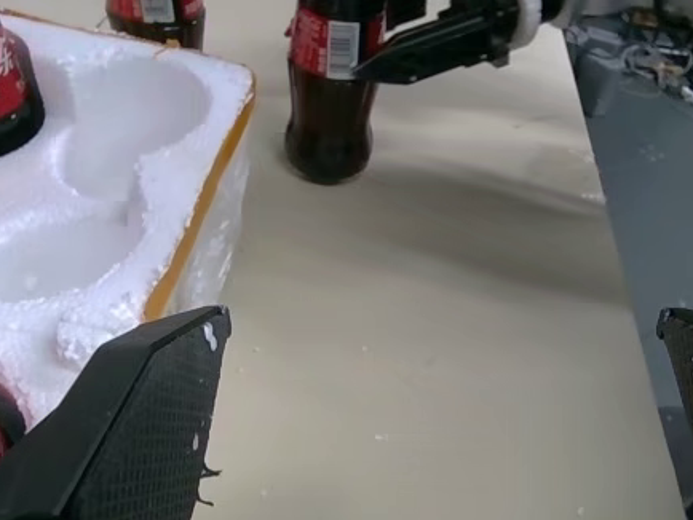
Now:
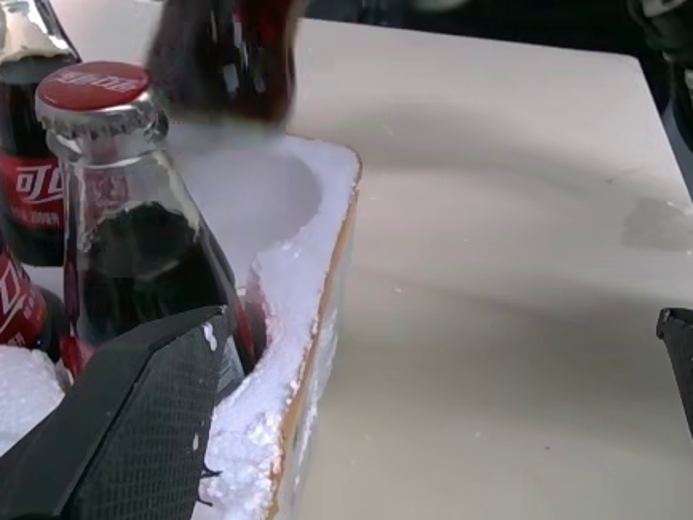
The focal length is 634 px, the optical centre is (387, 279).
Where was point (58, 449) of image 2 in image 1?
on the gripper
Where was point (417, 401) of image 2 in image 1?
[308, 316]
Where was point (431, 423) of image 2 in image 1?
[320, 336]
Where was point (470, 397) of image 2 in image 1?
[359, 315]
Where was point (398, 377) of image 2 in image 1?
[291, 294]
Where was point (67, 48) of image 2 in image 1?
out of view
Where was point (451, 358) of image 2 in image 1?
[344, 279]
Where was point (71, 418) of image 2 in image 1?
on the gripper
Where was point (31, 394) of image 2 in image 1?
out of view
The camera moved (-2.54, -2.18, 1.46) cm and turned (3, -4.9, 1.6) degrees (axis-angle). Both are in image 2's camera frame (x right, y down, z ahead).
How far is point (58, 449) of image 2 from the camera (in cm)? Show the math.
In image 1: it moves with the camera, so can't triangulate
Depth ≈ 6.1 cm
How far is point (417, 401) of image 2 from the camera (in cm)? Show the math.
In image 1: (308, 316)
Lens distortion: small
Without the rotation = (308, 316) rotated by (-3, 4.9, -1.6) degrees = (364, 351)
Disparity in x = 364 − 417 = -53 px
Pixels from centre = 364 − 387 = -23 px
Depth = (focal length × move right − pixels from centre × move ahead) / disparity = (634 × (-2.54) − (-23) × 1.46) / (-53) = (-1610.36 − (-33.58)) / (-53) = -1576.78 / (-53) = 29.8 cm
